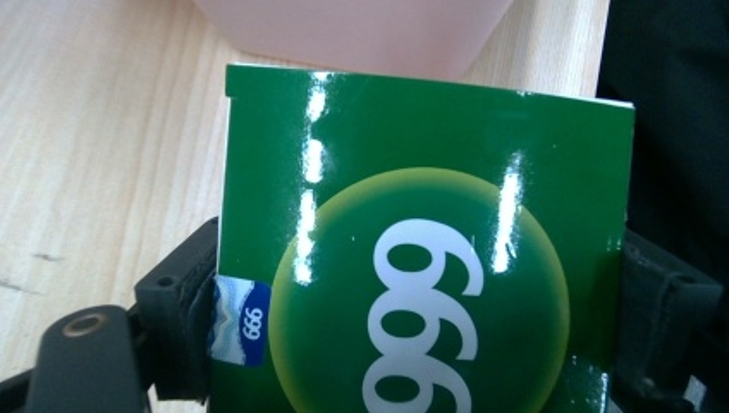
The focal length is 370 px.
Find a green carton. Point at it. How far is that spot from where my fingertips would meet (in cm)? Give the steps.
Where the fingertips would meet: pixel (396, 231), depth: about 11.4 cm
Green carton: pixel (427, 195), depth: about 7.2 cm
Ahead = object depth - fingertip depth = 7.2 - 11.4 = -4.2 cm
Right of the fingertips: about 0.2 cm
Down from the fingertips: about -1.0 cm
Distance = sqrt(ahead^2 + right^2 + down^2) = sqrt((-4.2)^2 + 0.2^2 + (-1.0)^2) = 4.3 cm
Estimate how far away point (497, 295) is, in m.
0.07
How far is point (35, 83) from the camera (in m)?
0.22
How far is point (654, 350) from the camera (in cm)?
6.6
